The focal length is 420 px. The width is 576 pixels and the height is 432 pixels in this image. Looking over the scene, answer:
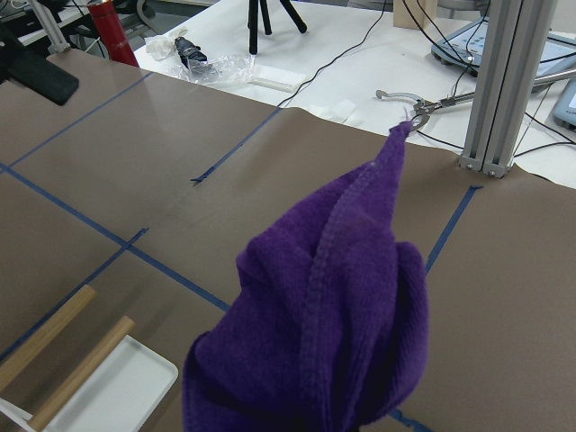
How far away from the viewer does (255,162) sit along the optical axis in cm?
72.6

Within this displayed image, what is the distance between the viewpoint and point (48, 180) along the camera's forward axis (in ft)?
2.582

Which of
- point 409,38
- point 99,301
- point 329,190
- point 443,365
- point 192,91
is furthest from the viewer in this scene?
point 409,38

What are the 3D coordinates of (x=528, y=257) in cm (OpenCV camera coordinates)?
(29.7, 5.4, 51.6)

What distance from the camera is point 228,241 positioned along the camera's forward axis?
611 millimetres

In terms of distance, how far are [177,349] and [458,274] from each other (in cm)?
35.6

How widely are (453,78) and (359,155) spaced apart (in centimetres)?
46.0

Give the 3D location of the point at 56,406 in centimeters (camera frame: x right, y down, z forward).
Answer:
(-20.8, 17.1, 37.0)

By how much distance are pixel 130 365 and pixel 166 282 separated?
120 millimetres

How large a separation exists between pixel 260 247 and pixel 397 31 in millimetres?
1203

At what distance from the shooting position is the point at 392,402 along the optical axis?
154 mm

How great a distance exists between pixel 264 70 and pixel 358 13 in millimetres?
409

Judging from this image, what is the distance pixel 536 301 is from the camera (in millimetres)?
475

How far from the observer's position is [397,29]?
47.41 inches

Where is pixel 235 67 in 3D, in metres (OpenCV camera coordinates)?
(-0.151, -0.411, 1.165)

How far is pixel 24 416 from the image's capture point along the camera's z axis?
1.255ft

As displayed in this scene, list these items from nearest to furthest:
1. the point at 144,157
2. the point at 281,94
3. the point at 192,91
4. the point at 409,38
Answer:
1. the point at 144,157
2. the point at 192,91
3. the point at 281,94
4. the point at 409,38

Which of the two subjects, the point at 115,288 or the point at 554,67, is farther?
the point at 554,67

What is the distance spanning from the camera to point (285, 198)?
0.654 metres

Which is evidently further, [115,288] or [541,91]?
[541,91]

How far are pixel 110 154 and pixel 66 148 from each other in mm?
117

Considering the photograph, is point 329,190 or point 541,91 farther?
point 541,91

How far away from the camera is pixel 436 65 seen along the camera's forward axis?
1.041 meters
